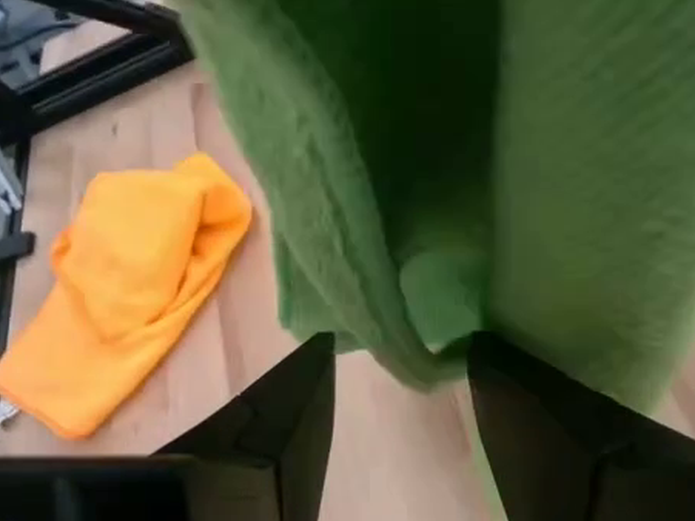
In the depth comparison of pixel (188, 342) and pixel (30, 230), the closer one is pixel (188, 342).
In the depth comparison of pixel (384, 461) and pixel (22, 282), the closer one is pixel (384, 461).
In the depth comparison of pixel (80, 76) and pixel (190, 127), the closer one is pixel (190, 127).
